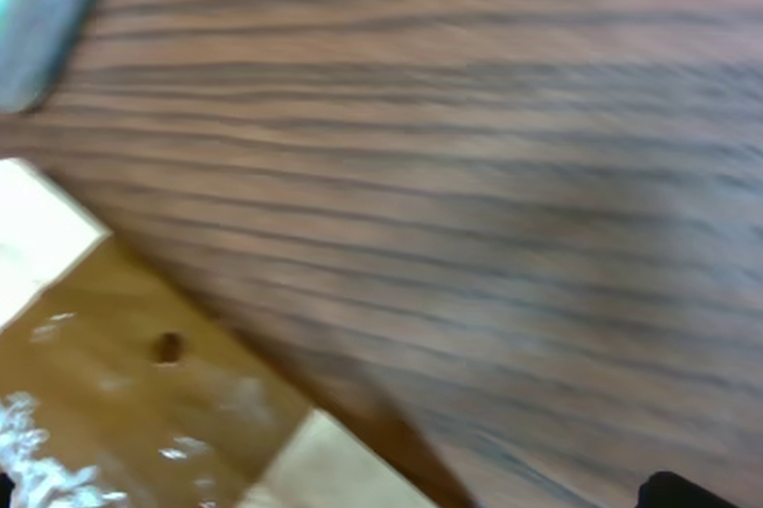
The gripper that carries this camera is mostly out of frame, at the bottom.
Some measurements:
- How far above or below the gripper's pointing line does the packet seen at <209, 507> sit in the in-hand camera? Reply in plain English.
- Looking through the wrist camera, the vertical separation between the gripper's forward line and the packet seen at <209, 507> is 0.040 m down.
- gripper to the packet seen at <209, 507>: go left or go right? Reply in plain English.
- In the photo, the packet seen at <209, 507> is found to the left of the gripper.
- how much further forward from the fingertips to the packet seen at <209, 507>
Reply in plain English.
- The axial distance from the jaws to the packet seen at <209, 507> is 0.038 m.
